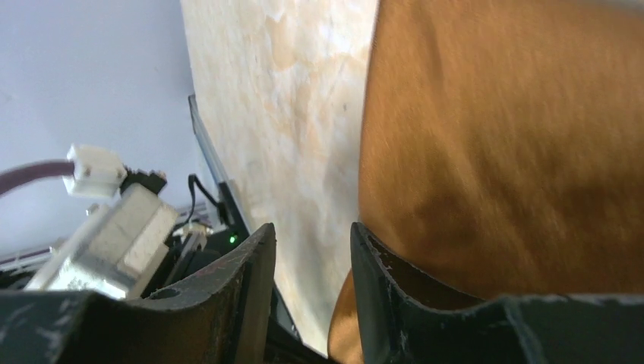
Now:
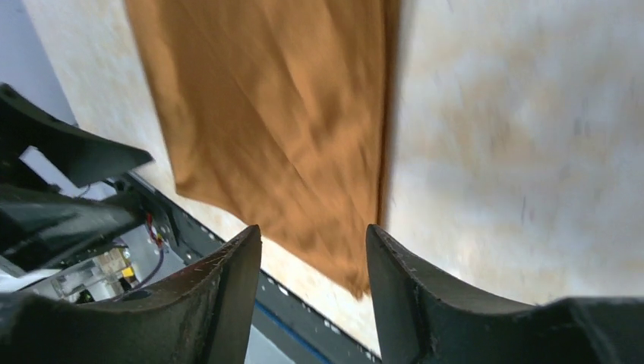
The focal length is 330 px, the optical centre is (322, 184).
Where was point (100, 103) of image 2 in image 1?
[228, 126]
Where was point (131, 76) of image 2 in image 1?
[288, 170]
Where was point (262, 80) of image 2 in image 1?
out of view
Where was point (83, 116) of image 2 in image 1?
[204, 106]
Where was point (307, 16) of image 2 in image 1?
out of view
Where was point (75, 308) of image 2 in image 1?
on the gripper
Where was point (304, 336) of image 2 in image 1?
out of view
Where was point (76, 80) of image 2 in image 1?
[207, 75]
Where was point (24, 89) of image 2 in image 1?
[152, 50]
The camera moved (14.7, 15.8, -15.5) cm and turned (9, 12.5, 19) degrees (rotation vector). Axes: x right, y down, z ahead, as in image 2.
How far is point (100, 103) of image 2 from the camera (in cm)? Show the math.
Match in image 1: (228, 126)
Lens distortion: small
Without the rotation = (228, 126) rotated by (-9, -12.5, -19) degrees = (139, 224)
Parallax in y = 224 − 103 = 121 px
Pixels from centre = 224 − 184 = 40 px
Depth = (focal length × move down − pixels from centre × move ahead) ÷ parallax = (330 × 15.8 − 40 × (-15.5)) ÷ 121 = (5214 − (-620)) ÷ 121 = 5834 ÷ 121 = 48.2 cm
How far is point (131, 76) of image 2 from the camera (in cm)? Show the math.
Match in image 1: (288, 170)
Lens distortion: small
Without the rotation = (288, 170) rotated by (-9, -12.5, -19) degrees = (219, 247)
Parallax in y = 247 − 76 = 171 px
Pixels from centre = 247 − 184 = 63 px
Depth = (focal length × move down − pixels from centre × move ahead) ÷ parallax = (330 × 15.8 − 63 × (-15.5)) ÷ 171 = (5214 − (-976.5)) ÷ 171 = 6190.5 ÷ 171 = 36.2 cm
